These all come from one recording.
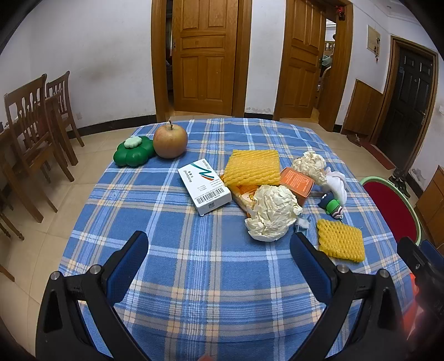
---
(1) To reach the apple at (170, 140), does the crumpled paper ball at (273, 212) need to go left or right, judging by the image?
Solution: Left
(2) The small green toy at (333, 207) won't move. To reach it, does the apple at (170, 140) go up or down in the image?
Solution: Down
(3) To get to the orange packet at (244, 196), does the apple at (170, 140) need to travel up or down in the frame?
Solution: Down
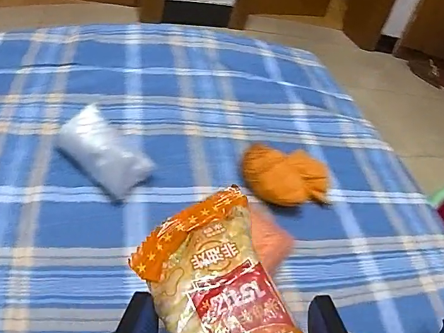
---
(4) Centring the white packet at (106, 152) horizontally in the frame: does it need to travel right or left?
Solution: Right
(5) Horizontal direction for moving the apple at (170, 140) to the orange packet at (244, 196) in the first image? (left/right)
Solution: Right
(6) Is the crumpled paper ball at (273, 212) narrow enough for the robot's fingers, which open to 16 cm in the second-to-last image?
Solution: Yes
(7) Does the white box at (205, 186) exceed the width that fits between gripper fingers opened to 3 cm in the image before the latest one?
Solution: Yes
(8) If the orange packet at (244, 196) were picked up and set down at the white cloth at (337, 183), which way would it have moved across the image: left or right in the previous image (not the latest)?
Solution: Right
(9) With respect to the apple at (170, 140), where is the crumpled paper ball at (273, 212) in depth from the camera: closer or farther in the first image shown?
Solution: Closer
